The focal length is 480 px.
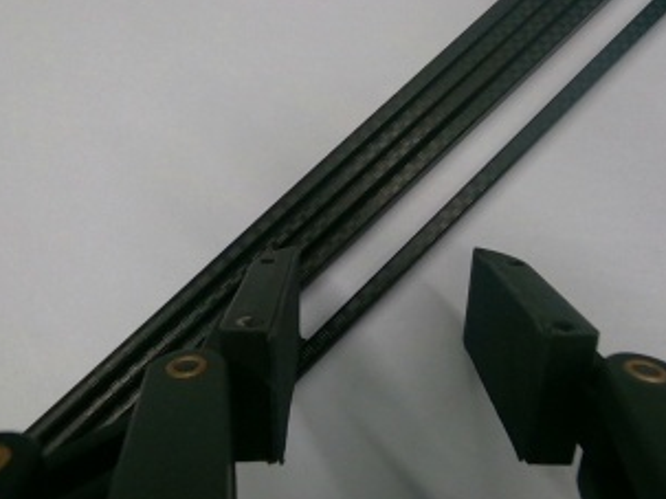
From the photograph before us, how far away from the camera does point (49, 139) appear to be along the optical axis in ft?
0.453

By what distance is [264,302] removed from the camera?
0.074 metres

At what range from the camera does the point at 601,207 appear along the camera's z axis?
0.122 m

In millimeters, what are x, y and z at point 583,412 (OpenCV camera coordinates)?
(35, 23, 66)

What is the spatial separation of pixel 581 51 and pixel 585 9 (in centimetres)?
1.4

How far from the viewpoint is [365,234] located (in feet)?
0.401

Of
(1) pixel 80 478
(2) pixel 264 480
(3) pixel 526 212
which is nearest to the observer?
(1) pixel 80 478

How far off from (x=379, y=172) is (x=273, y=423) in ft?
0.244

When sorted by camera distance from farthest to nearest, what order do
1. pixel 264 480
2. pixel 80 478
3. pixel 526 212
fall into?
pixel 526 212
pixel 264 480
pixel 80 478

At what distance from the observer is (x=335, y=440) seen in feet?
0.337

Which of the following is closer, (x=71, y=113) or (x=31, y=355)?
(x=31, y=355)

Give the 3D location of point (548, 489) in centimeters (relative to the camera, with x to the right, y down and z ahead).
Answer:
(4.4, 4.9, 9.7)

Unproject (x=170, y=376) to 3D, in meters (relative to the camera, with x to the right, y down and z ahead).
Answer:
(-0.021, 0.017, 0.063)

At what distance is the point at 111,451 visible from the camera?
0.206ft

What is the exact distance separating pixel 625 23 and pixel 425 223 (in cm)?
9.7

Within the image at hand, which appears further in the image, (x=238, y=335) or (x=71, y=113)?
(x=71, y=113)

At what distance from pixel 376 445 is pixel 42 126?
0.421 feet

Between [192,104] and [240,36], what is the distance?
0.030 meters

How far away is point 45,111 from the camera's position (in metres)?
0.142

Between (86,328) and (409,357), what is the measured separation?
77mm

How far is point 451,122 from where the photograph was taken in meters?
0.132

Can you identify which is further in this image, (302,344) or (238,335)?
(302,344)

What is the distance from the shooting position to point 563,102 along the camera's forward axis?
0.135 meters
